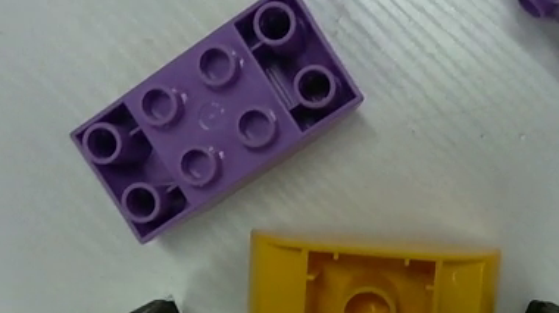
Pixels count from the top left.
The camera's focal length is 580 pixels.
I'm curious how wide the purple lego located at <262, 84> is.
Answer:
About 3.2 cm, judging by the image.
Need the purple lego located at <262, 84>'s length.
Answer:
6.1 cm, roughly.
